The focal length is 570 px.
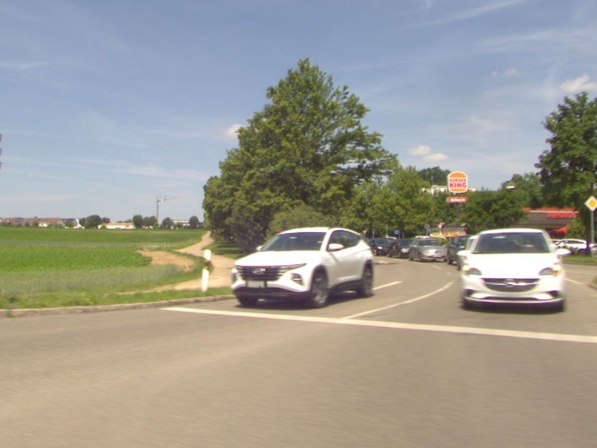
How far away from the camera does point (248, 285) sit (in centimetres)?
1109

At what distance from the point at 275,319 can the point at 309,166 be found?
2644cm

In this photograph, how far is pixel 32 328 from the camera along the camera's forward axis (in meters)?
8.29

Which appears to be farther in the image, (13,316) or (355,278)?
(355,278)

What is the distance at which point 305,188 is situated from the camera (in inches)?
1325

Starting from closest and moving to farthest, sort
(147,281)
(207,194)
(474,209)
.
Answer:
(147,281), (474,209), (207,194)

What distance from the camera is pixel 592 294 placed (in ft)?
47.2

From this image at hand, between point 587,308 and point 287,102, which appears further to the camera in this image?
point 287,102

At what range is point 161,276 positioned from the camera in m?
24.2

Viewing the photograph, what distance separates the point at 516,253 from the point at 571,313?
2.56 meters

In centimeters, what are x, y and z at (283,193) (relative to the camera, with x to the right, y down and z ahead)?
(-83, -155, 3000)

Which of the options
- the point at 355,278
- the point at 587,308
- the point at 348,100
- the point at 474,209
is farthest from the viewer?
the point at 474,209

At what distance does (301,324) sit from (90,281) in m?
12.2

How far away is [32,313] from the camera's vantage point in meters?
9.57

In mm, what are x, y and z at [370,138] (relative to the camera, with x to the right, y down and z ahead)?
(3853, -4533, 32150)

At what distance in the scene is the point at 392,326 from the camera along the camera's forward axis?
914cm

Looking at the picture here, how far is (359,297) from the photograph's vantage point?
554 inches

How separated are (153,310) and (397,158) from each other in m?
24.0

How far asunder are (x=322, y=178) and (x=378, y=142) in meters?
3.84

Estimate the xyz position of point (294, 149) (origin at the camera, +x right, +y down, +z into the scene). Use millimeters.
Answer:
(-274, -3700, 29480)

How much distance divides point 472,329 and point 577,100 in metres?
41.2

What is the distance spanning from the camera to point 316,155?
3643 cm

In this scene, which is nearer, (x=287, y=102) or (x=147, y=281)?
(x=147, y=281)
